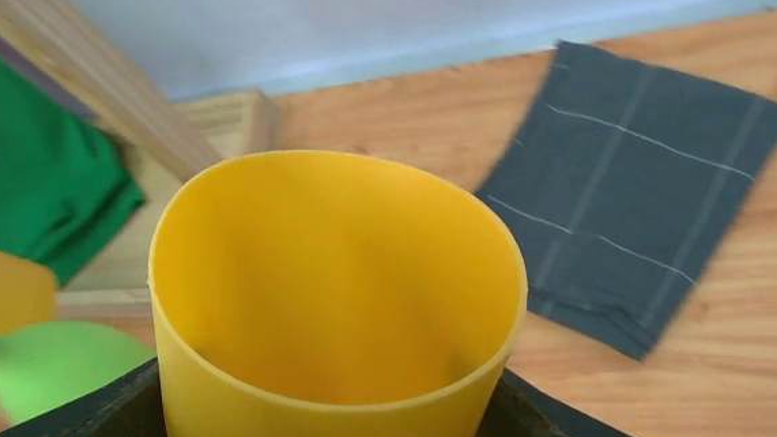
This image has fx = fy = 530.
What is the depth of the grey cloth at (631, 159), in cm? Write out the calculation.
True size ≈ 23.6 cm
Edge pixels: (545, 316), (680, 72)
Apparent size = √((680 - 545)² + (316 - 72)²) = 279 px
Distance from the camera = focal length × true size / apparent size = 530 × 23.6 / 279 = 44.8 cm
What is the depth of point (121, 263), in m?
0.613
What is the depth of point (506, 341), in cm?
9.6
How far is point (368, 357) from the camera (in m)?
0.166
